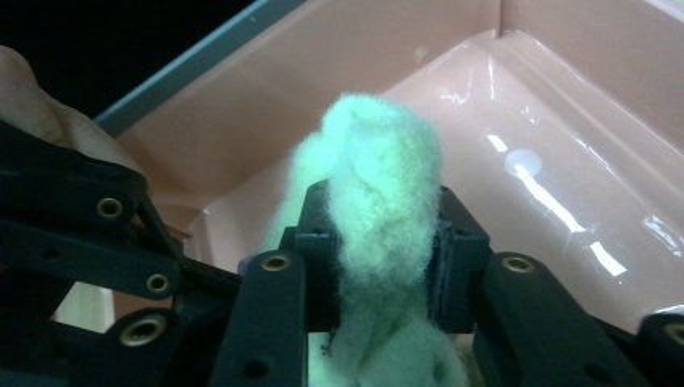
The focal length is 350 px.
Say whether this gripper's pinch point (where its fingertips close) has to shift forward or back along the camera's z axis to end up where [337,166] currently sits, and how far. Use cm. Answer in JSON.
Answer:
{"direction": "back", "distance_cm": 2.9}

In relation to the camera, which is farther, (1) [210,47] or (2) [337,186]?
(1) [210,47]

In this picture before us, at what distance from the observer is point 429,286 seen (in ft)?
0.27

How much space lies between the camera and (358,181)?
76mm

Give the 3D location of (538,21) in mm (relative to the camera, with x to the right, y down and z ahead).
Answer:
(102, -89, 181)

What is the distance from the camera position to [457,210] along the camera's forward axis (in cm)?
8.6

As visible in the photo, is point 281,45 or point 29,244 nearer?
point 29,244

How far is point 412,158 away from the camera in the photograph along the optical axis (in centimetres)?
7.7

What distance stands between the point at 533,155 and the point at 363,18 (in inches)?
4.22

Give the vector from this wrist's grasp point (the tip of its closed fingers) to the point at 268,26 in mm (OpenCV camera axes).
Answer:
(-42, -84, 49)

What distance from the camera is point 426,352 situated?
0.247 ft

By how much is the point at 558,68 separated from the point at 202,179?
0.21m

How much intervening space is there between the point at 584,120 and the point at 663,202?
0.05 meters

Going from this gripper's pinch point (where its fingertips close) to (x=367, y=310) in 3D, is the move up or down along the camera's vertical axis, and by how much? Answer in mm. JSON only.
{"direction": "down", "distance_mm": 20}

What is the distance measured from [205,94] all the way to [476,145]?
0.14 meters

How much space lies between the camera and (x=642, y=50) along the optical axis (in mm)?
139

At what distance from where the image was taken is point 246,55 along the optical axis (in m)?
0.17

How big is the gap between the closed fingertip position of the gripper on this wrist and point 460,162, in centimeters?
9.0

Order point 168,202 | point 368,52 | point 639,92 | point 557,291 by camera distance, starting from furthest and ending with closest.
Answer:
1. point 168,202
2. point 368,52
3. point 639,92
4. point 557,291

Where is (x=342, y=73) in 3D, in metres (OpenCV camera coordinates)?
(0.001, -0.066, 0.194)

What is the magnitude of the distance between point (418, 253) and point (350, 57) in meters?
0.14

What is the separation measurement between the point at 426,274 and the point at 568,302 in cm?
2.9

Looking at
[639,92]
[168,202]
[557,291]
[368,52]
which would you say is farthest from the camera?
[168,202]

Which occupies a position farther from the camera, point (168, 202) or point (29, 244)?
point (168, 202)

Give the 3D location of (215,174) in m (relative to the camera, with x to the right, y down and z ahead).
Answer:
(-0.077, -0.011, 0.214)

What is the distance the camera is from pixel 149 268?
0.07m

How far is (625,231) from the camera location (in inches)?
5.67
